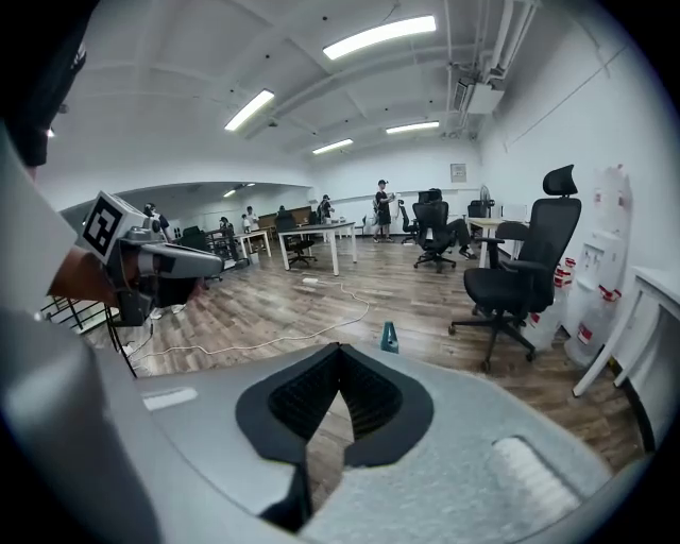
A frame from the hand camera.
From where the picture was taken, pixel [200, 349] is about 1.07 meters away.
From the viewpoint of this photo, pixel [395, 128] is 2.81 meters away.
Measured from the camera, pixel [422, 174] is 4.02 meters away.
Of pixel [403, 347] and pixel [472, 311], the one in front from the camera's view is pixel [403, 347].
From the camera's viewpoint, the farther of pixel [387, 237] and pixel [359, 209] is pixel [359, 209].
